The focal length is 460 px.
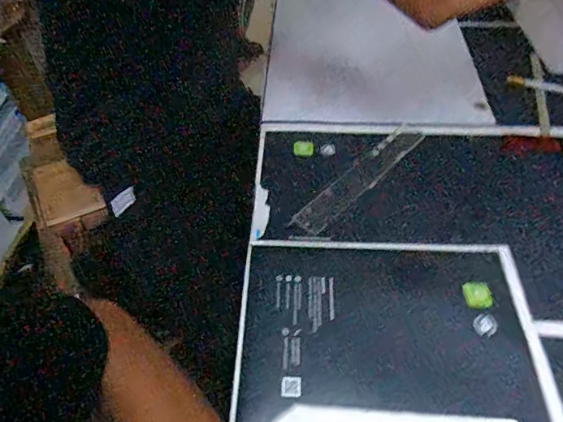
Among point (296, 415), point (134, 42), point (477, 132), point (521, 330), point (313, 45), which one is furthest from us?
point (313, 45)

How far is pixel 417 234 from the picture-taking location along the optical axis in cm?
53.6

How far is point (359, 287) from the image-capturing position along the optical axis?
1.613 ft

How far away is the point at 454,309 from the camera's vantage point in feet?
1.572

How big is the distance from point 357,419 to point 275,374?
82mm

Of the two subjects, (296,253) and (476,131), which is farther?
(476,131)

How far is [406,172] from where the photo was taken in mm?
590

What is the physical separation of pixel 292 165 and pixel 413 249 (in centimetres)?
18.9

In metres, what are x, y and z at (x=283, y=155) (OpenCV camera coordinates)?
(0.003, -0.075, 0.618)

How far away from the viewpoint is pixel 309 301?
1.586ft

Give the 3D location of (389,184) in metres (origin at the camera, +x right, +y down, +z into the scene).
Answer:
(0.133, -0.033, 0.577)

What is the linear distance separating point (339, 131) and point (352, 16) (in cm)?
21.1

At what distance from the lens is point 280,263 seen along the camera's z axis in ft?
1.675

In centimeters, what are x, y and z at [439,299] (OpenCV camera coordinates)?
(16.1, 8.9, 48.5)

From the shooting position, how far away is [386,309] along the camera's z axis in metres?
0.479

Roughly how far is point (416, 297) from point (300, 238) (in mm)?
137

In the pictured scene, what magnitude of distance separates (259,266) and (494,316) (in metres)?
0.241

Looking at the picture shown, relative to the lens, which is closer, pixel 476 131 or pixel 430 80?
pixel 476 131

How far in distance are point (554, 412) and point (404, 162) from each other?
30.8 centimetres

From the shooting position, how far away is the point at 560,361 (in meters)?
0.447

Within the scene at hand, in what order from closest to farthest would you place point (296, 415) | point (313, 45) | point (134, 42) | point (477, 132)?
point (134, 42) → point (296, 415) → point (477, 132) → point (313, 45)

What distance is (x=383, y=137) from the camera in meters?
0.627
